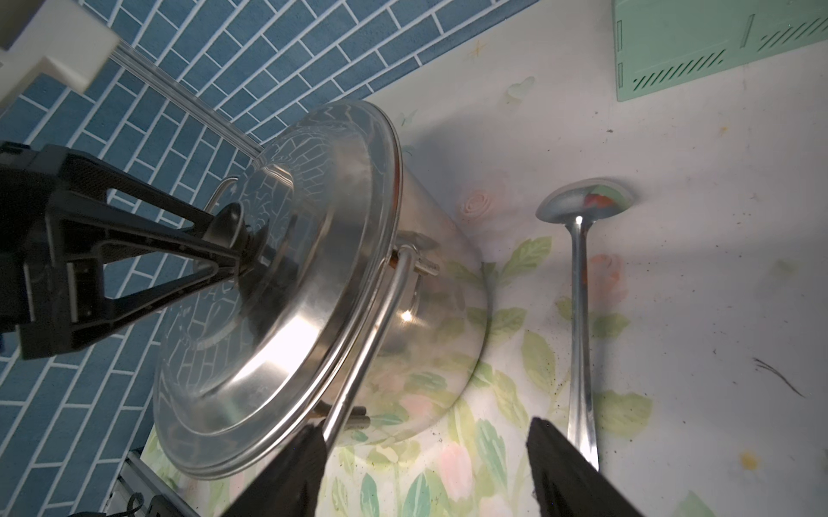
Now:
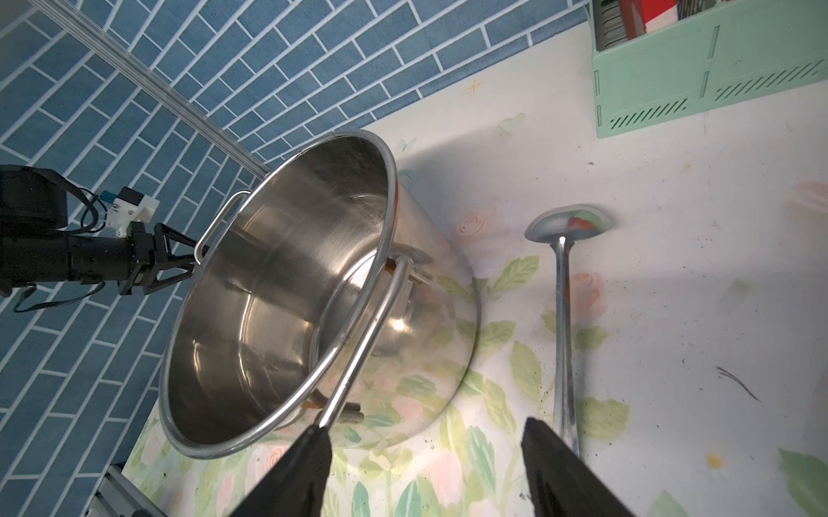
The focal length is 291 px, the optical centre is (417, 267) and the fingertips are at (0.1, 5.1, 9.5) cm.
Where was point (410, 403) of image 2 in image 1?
[419, 401]
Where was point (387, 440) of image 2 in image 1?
[394, 437]
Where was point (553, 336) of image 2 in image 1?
[568, 325]
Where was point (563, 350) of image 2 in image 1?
[580, 341]
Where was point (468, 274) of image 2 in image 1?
[477, 258]
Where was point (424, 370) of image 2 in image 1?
[433, 365]
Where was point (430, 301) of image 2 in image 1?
[437, 291]
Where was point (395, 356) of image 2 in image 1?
[402, 353]
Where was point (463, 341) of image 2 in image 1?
[475, 331]
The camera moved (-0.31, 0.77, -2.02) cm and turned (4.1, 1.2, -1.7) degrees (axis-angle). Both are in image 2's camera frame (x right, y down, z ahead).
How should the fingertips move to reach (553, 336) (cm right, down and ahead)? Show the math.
Same point in image 1: (568, 325)
Lens distortion: small
Without the rotation = (568, 325) rotated by (-4.1, -1.2, 1.7) degrees = (561, 351)
Parallax in y = 351 - 336 = 15 px
Pixels from centre = 351 - 267 = 84 px
Depth = (focal length * move down - pixels from centre * move ahead) / parallax = (291 * 0.77 - 84 * (-2.02)) / 15 = (224.07 - (-169.68)) / 15 = 393.75 / 15 = 26.2 cm
Right of the camera: about 12.3 cm
Down from the camera: about 5.8 cm
From the fingertips = (right, down, depth) - fingertips = (12.3, 5.8, 26.2) - (0.1, 5.1, 9.5) = (12.2, 0.7, 16.7) cm
Between the fingers? no
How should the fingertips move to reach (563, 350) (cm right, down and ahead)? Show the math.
Same point in image 1: (580, 341)
Lens distortion: small, but non-square pixels can throw off triangulation
Depth: about 24.1 cm
Right of the camera: about 12.1 cm
Down from the camera: about 6.3 cm
From the fingertips = (right, down, depth) - fingertips = (12.1, 6.3, 24.1) - (0.1, 5.1, 9.5) = (12.0, 1.2, 14.6) cm
Between the fingers? no
